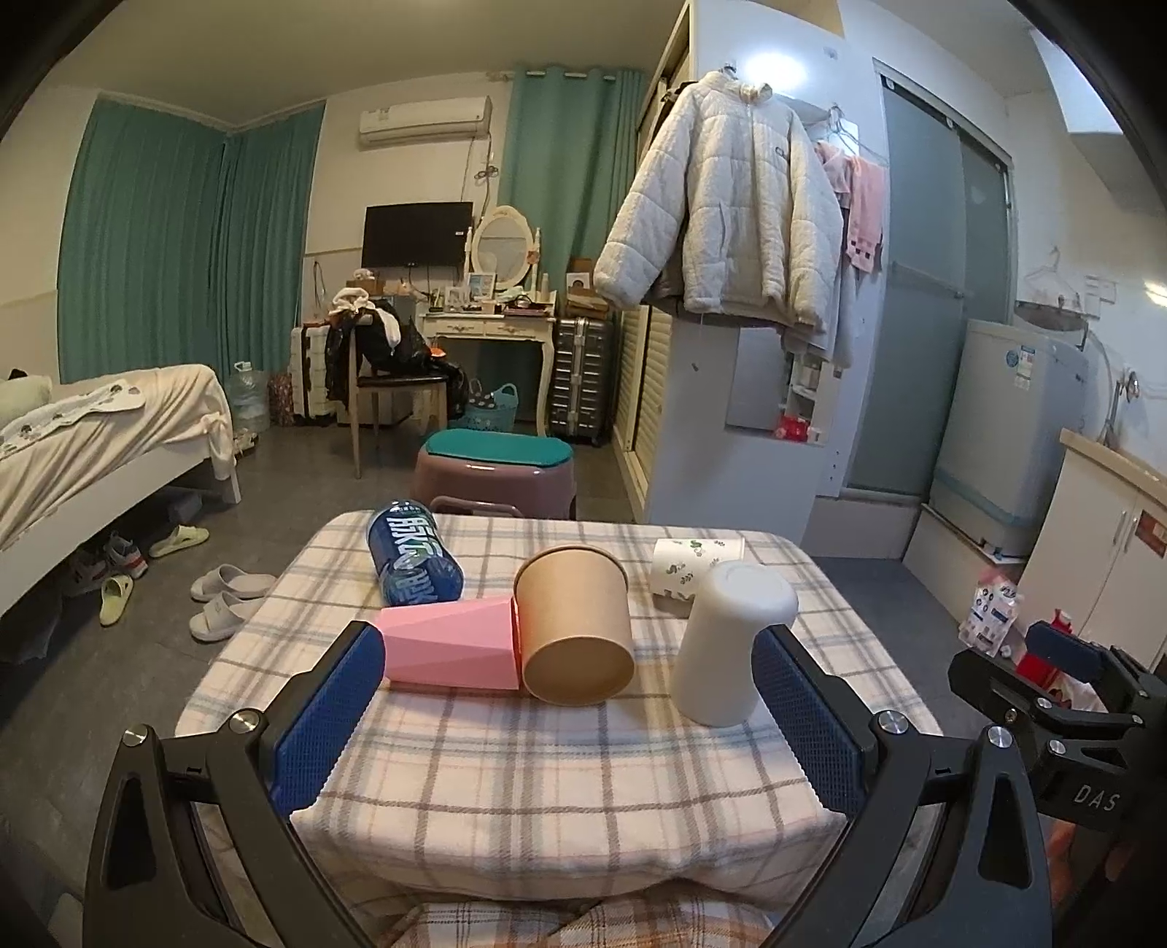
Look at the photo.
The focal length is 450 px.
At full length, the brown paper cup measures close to 11.6 cm.
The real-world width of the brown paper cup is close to 7.4 cm.
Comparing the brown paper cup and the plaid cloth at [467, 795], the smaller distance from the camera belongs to the plaid cloth.
